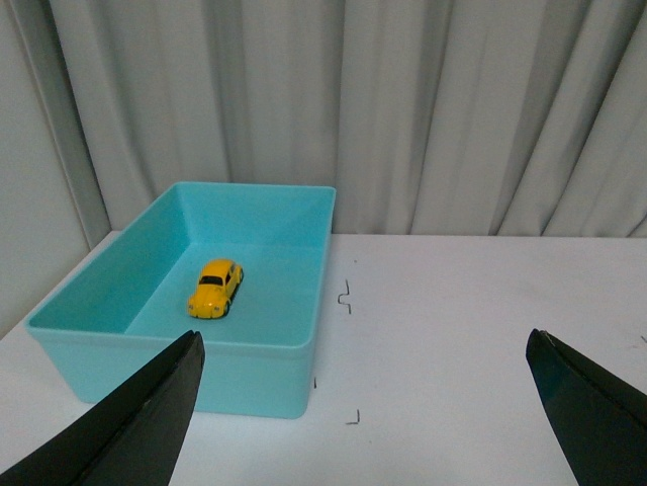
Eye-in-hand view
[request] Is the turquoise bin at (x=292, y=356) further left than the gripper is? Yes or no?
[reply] Yes
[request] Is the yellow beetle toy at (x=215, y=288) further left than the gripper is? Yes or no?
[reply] Yes
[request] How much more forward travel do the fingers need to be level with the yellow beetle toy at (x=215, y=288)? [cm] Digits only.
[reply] 30.8
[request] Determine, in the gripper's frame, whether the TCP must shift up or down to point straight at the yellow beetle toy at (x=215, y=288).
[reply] down
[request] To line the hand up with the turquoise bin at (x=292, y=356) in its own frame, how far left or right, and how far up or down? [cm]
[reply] 3.2 left, 16.0 down
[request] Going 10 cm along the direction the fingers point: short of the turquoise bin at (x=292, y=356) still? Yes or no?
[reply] Yes
